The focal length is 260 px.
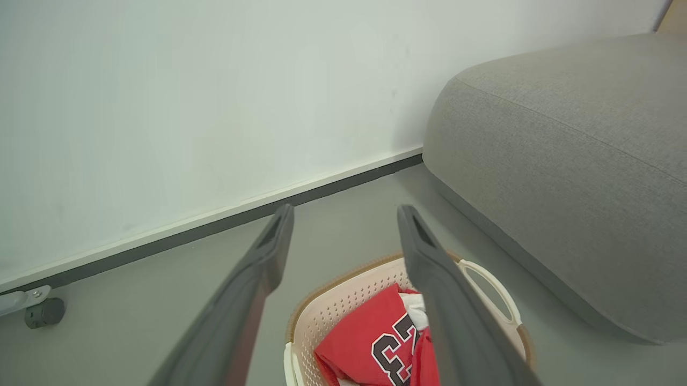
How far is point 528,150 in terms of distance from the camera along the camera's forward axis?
407mm

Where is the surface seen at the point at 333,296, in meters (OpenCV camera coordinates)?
(-0.020, 0.144, 0.401)

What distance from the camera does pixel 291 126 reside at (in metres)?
0.577

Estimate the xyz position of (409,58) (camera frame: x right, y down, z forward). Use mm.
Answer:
(149, -346, 603)

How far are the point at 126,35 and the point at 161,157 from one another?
0.689 feet

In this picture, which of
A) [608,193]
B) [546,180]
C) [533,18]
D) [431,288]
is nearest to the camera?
[431,288]

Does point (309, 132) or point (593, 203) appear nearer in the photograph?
point (593, 203)

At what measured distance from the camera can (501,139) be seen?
1.451 ft

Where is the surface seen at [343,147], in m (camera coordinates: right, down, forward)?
(-0.007, -0.148, 0.671)

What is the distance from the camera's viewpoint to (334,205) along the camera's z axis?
0.711 meters

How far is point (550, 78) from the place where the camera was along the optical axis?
0.430 m

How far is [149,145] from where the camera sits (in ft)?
1.561

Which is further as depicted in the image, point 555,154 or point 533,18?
point 533,18

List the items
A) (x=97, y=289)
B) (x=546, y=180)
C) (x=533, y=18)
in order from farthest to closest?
(x=533, y=18) → (x=97, y=289) → (x=546, y=180)

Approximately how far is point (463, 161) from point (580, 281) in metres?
0.279

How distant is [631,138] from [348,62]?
0.489 metres

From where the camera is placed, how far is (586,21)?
769mm

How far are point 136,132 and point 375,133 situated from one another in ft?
1.709

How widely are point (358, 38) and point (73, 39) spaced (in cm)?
47.8

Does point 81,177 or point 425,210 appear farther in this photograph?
point 425,210

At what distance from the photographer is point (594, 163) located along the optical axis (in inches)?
13.37

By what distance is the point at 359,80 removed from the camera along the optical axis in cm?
58.3

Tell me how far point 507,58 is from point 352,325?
623 mm
